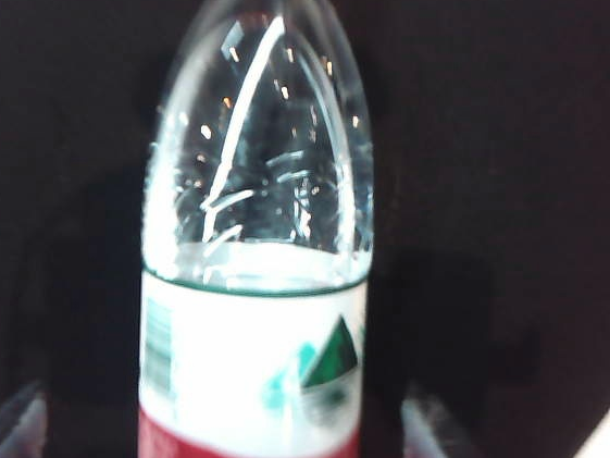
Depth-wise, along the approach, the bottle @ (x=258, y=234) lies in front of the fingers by 3.6 centimeters.
